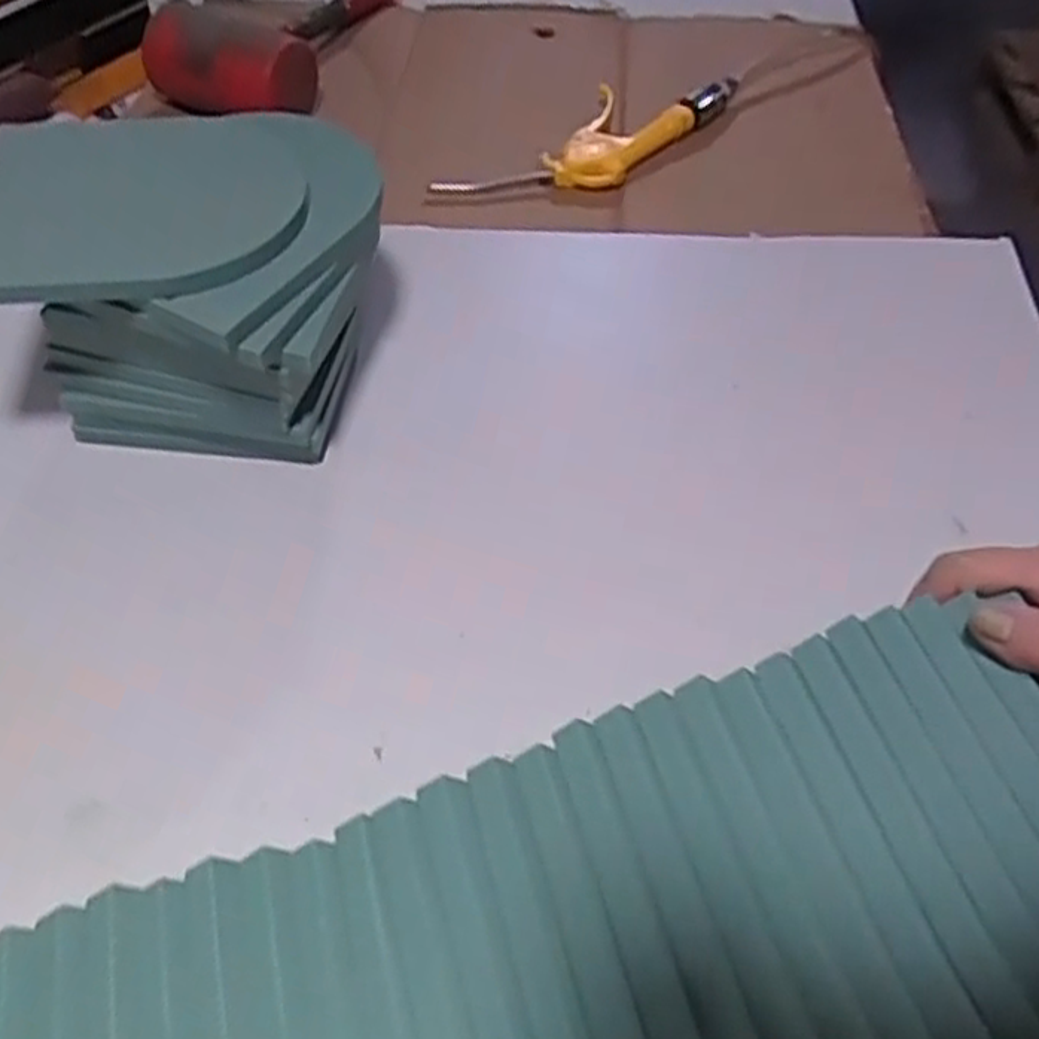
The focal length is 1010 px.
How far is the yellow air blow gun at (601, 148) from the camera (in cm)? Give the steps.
Endpoints: (426, 190), (739, 82)
Actual size ≈ 26.8 cm
Size in the image = √((739 − 426)² + (190 − 82)²) = 331 px
Distance = focal length × actual size ÷ size in the image = 1010 × 26.8 ÷ 331 = 81.8 cm
